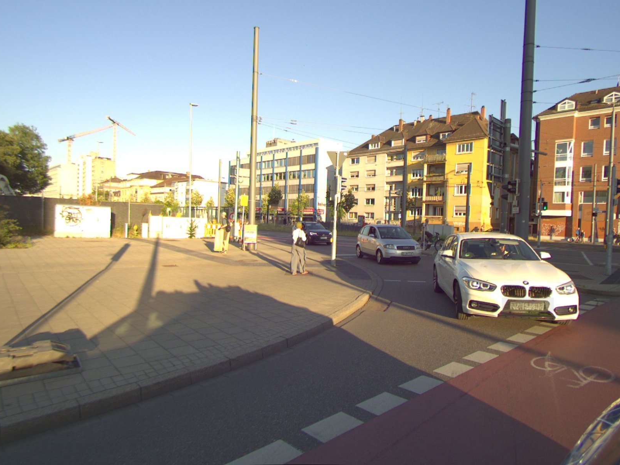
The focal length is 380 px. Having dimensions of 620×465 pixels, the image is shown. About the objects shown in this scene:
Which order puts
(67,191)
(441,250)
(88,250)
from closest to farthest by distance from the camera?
(441,250) < (88,250) < (67,191)

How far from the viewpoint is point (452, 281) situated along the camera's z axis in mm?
7413

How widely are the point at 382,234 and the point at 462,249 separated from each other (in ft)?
26.3

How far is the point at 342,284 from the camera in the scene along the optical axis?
9.69m

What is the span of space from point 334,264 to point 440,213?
191 ft

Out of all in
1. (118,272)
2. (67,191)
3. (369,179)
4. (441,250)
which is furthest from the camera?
(369,179)

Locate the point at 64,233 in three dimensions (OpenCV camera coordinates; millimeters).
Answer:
(-13929, 81, 21519)

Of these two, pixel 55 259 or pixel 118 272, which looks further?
pixel 55 259

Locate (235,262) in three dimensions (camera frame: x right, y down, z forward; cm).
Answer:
(-268, 105, 1384)

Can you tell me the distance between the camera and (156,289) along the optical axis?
26.5 ft

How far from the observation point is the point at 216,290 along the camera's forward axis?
816cm

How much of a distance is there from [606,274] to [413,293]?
26.8 ft

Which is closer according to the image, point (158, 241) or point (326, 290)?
point (326, 290)

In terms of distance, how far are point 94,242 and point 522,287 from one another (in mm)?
18456

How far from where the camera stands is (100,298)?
6.96m

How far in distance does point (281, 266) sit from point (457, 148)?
5693cm

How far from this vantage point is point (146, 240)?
69.5 ft

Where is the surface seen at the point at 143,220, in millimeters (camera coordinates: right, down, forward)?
(-11662, -812, 26580)

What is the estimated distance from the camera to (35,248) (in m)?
15.6

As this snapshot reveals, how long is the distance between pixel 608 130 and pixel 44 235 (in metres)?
62.1

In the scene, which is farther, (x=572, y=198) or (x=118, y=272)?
(x=572, y=198)

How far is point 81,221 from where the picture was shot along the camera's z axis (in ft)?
72.1

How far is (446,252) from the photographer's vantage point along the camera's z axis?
7739 mm
